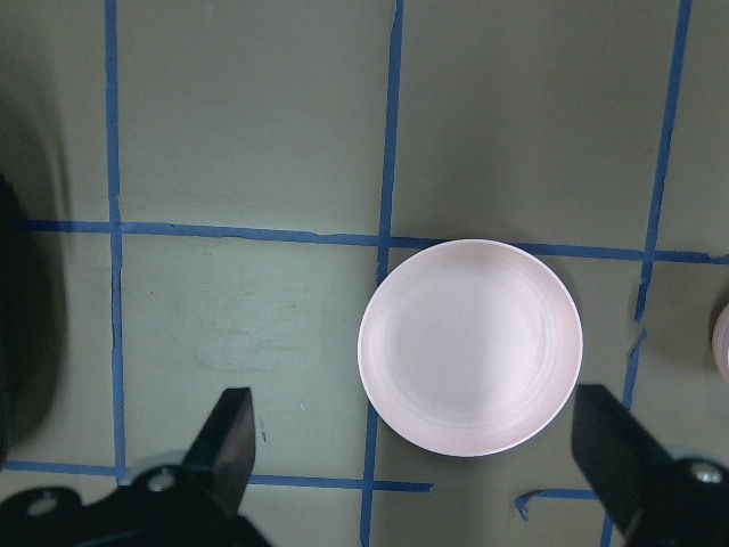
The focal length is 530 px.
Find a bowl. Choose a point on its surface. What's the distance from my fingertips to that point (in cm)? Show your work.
Where the fingertips would meet: pixel (412, 400), depth: about 15.9 cm
Bowl: pixel (469, 345), depth: about 49.2 cm
Forward = object depth - fingertip depth = 49.2 - 15.9 = 33.3 cm
Right of the fingertips: about 7.7 cm
Down from the fingertips: about 3.0 cm
Straight-line distance = sqrt(forward^2 + right^2 + down^2) = sqrt(33.3^2 + 7.7^2 + 3.0^2) = 34.3 cm
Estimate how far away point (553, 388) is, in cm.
48.7
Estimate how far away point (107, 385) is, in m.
0.50
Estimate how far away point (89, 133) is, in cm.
46.0
